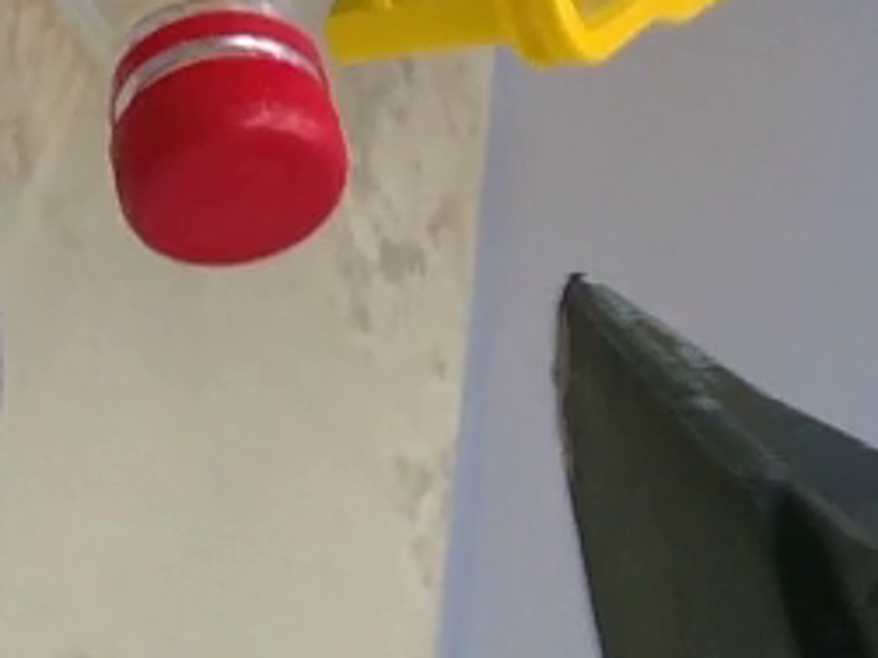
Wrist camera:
Q1. From what you can see, is the red cap @ [229, 148] narrow enough to fit between fingers opened to 1cm? (Y/N)
A1. N

Q2. Considering only horizontal position, should the red cap @ [229, 148] be moved right or left to be centred in the frame?
A2. right

